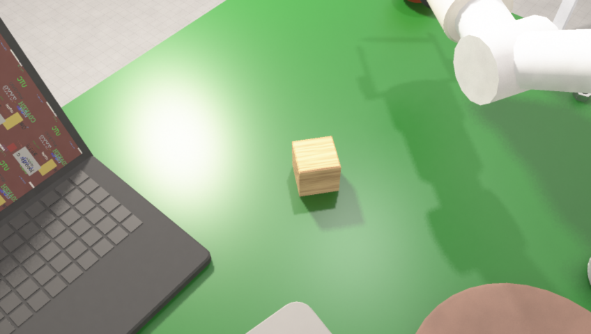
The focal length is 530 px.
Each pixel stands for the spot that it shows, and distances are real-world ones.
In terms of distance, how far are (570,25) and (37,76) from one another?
1.878m

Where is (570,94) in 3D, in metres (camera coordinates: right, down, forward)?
(0.360, -0.095, 0.690)

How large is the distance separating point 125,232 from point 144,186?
0.227ft

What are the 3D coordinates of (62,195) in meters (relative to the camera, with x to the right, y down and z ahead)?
(-0.258, 0.031, 0.585)

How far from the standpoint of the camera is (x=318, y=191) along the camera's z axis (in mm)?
592

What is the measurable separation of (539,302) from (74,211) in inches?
18.97

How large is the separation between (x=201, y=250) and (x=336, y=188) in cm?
16.4

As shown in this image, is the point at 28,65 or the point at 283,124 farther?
the point at 283,124

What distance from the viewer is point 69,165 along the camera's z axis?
604mm

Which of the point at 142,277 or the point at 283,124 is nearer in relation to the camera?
the point at 142,277

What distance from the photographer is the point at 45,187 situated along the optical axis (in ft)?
1.941

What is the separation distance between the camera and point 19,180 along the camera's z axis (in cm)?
57.0

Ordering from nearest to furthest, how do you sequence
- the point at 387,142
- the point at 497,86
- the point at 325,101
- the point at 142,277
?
the point at 497,86 < the point at 142,277 < the point at 387,142 < the point at 325,101

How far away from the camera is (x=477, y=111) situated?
67.3 centimetres

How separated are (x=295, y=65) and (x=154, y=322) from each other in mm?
392

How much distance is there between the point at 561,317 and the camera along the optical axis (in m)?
0.491

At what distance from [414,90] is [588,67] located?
12.06 inches

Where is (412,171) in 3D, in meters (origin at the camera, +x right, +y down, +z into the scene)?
(0.136, 0.005, 0.615)

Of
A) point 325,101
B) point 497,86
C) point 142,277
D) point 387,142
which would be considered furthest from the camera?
point 325,101

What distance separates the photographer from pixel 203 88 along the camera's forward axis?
27.74 inches

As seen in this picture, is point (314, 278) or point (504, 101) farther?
point (504, 101)

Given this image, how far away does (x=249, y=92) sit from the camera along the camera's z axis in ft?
2.295

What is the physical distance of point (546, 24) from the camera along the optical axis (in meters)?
0.473
